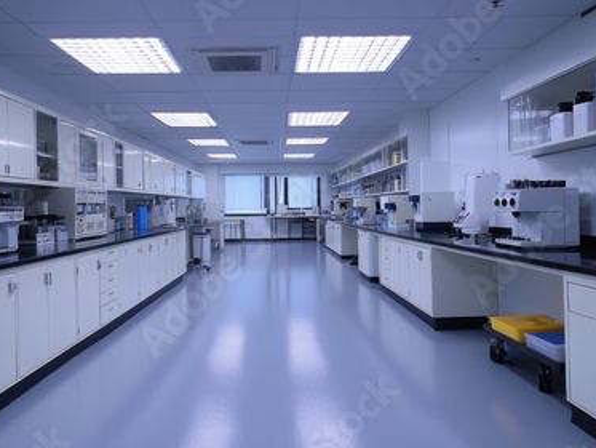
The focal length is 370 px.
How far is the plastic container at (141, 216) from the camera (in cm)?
572.7
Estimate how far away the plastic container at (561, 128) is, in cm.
244.3
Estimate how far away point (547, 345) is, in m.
2.22
